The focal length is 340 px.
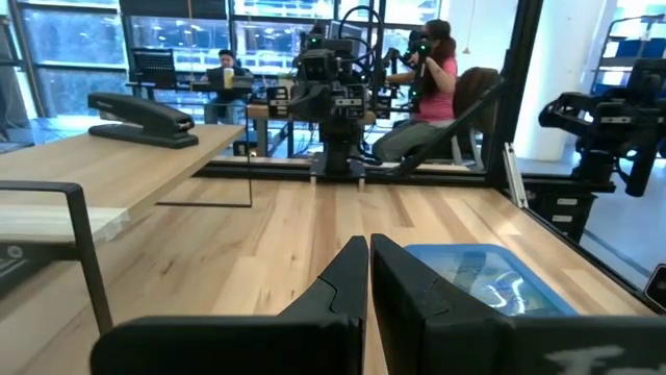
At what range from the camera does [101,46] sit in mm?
3859

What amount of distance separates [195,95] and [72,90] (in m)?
1.512

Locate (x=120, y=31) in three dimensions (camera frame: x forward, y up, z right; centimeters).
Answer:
(382.8, 182.5, -248.0)

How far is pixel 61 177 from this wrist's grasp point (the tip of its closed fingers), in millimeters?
308

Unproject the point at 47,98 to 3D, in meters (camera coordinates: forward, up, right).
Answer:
(3.997, 1.108, -3.463)

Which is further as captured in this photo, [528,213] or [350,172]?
[350,172]

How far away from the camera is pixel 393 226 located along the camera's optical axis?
1.859ft

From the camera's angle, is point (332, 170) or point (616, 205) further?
point (616, 205)

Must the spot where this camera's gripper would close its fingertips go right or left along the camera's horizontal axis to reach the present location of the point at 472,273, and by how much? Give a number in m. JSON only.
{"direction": "right", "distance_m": 0.147}

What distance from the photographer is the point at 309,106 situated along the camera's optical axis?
1.761ft

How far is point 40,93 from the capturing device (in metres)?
3.981

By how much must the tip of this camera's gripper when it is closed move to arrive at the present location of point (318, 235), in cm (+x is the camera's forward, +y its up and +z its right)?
(41.3, -5.0, -3.7)

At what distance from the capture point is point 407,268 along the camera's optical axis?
0.263ft

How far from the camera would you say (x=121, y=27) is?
380.6cm

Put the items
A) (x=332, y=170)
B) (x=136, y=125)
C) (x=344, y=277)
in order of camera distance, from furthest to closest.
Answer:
(x=332, y=170) → (x=136, y=125) → (x=344, y=277)

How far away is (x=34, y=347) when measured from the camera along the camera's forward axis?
11.86 inches

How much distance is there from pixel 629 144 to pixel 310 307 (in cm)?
92.7

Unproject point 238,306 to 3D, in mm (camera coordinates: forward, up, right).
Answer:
(366, -126, -106)

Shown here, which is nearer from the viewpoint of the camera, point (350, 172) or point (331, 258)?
point (331, 258)

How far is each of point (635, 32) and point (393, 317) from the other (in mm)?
5541

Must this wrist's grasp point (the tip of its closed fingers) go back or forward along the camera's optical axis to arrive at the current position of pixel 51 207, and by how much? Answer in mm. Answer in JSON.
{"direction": "forward", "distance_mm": 121}

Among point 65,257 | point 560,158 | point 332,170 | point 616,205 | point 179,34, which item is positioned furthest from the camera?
point 560,158

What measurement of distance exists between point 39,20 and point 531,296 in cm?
531.2

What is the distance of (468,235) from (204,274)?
0.400 meters

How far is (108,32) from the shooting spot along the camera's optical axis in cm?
382.2

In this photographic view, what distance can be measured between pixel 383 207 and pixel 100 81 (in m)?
4.609

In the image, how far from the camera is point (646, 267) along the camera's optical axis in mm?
2172
